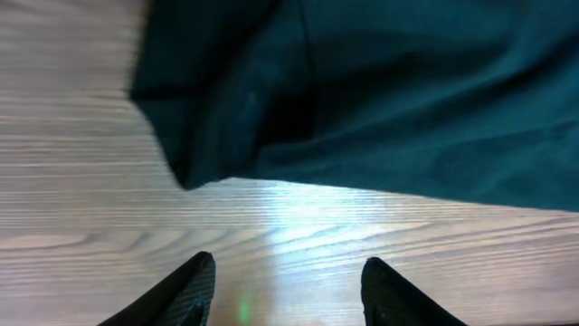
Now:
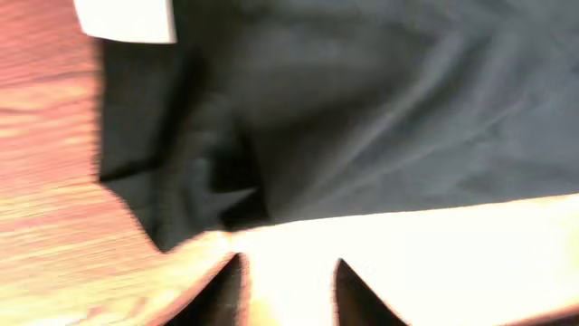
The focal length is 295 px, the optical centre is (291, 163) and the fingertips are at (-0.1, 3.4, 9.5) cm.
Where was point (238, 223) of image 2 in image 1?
[270, 172]
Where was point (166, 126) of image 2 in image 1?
[218, 51]
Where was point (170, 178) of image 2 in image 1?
[215, 107]
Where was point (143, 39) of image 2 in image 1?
out of view
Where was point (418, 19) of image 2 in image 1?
out of view
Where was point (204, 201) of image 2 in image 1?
[244, 140]
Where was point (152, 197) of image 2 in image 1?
[186, 126]
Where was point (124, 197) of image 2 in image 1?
[152, 122]
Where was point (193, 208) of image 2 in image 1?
[229, 146]
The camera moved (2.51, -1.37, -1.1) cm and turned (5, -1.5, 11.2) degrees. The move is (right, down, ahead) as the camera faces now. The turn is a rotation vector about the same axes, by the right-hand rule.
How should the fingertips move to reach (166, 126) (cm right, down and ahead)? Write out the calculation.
Same point in image 1: (218, 51)
Lens distortion: small
Corrected for the turn = (218, 51) rotated by (-5, 1.5, -11.2) degrees = (211, 95)
Disparity in x = 211 − 166 = 45 px
Pixels from centre = 211 − 291 = -80 px
Depth = (focal length × move right − pixels from centre × move ahead) ÷ disparity = (295 × 2.51 − (-80) × (-1.1)) ÷ 45 = (740.45 − 88) ÷ 45 = 652.45 ÷ 45 = 14.5 cm
Right of the camera = (x − centre x) × depth ÷ focal length = (166 − 291) × 14.5 ÷ 295 = -6.1 cm
Down from the camera = (y − centre y) × depth ÷ focal length = (126 − 163) × 14.5 ÷ 295 = -1.8 cm
From the fingertips = (right, down, depth) − fingertips = (-6.1, -1.8, 14.5) − (-0.1, 3.4, 9.5) = (-6.0, -5.2, 5.0) cm
Between the fingers? no
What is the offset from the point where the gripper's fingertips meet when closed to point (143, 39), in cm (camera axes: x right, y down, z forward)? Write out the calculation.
Same point in image 1: out of view, so can't triangulate
Estimated depth ≈ 12.8 cm
Right of the camera = (x − centre x) × depth ÷ focal length = (143 − 291) × 12.8 ÷ 295 = -6.4 cm
Down from the camera = (y − centre y) × depth ÷ focal length = (39 − 163) × 12.8 ÷ 295 = -5.4 cm
From the fingertips = (right, down, depth) − fingertips = (-6.4, -5.4, 12.8) − (-0.1, 3.4, 9.5) = (-6.3, -8.8, 3.3) cm
Between the fingers? no
